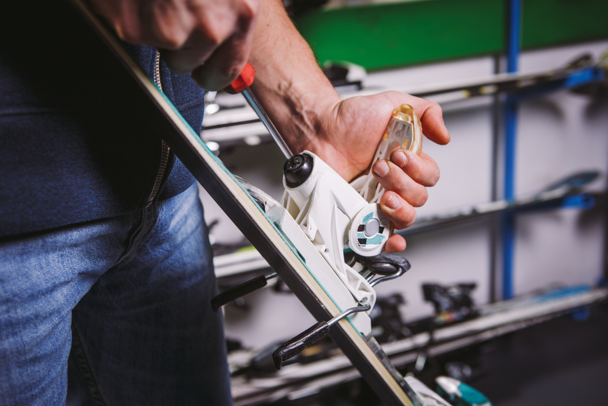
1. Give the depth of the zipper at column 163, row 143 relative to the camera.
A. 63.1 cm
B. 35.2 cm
A. 63.1 cm
